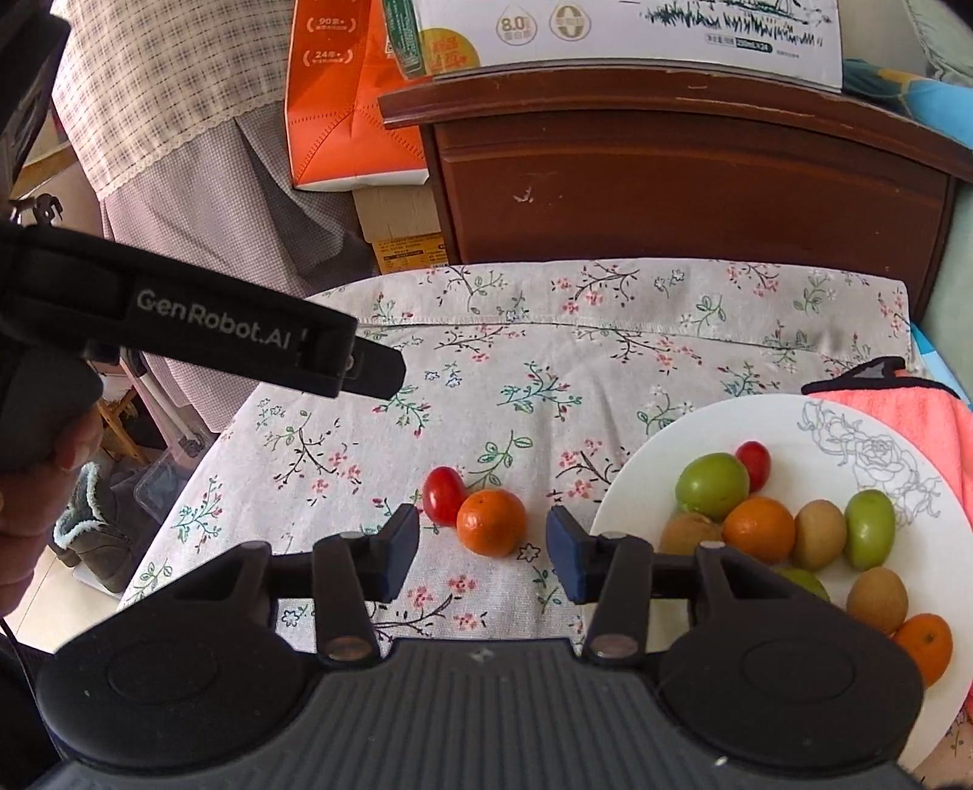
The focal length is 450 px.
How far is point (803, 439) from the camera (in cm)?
18.7
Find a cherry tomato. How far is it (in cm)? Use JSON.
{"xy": [443, 496], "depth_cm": 20.2}
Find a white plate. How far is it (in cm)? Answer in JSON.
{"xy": [784, 425], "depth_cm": 19.4}
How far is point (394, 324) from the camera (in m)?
0.346
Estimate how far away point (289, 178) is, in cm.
41.9
